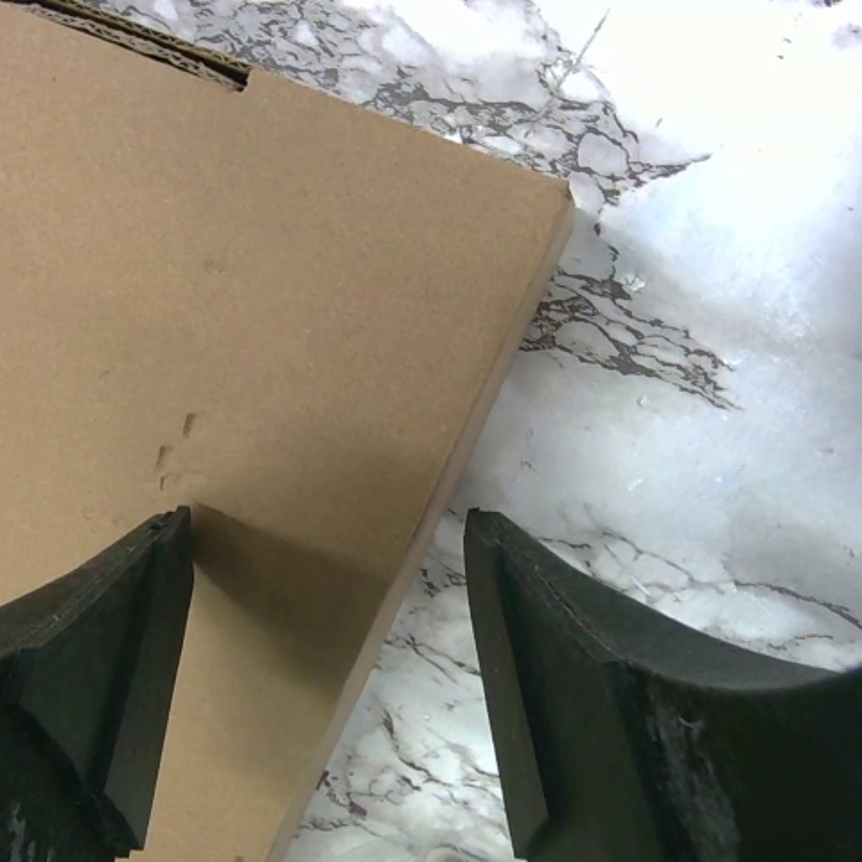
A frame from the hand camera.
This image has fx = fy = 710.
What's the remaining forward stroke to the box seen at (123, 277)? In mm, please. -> approximately 35 mm
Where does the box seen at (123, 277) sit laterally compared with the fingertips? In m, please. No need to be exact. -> 0.04 m to the left
